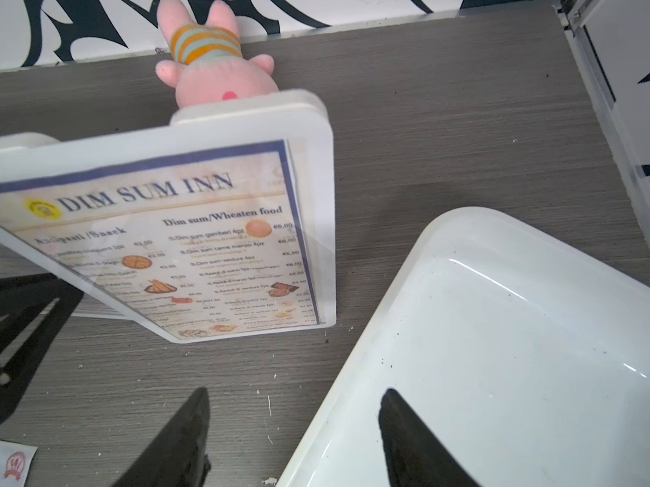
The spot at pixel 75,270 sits 15 cm from the camera.
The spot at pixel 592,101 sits 34 cm from the camera.
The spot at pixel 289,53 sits 38 cm from the camera.
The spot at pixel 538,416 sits 24 cm from the camera.
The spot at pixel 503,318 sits 27 cm from the camera.
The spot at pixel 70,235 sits 12 cm from the camera.
